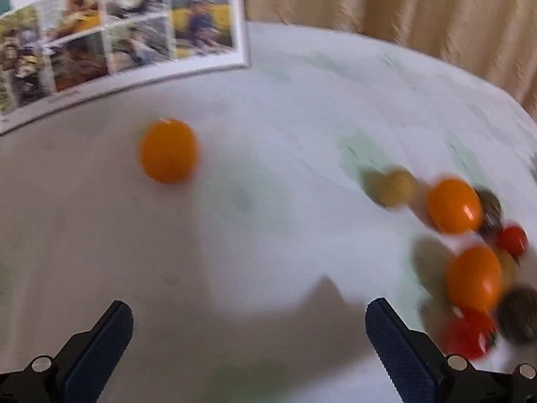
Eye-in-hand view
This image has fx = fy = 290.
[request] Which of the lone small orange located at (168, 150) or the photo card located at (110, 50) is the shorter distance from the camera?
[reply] the lone small orange
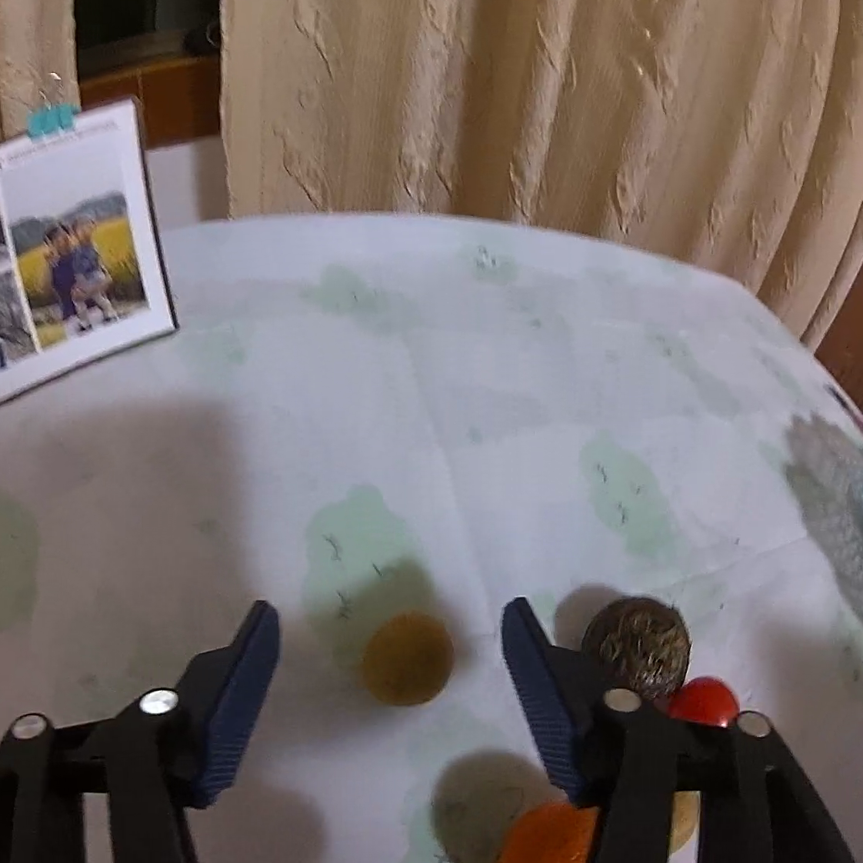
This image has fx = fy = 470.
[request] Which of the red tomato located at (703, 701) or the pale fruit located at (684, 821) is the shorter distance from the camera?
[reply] the pale fruit
